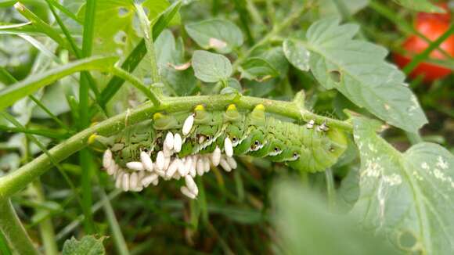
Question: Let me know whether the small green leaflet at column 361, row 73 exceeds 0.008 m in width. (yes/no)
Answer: Yes

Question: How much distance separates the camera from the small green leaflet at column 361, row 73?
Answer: About 0.228 m

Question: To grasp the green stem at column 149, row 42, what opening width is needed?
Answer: About 0.002 m

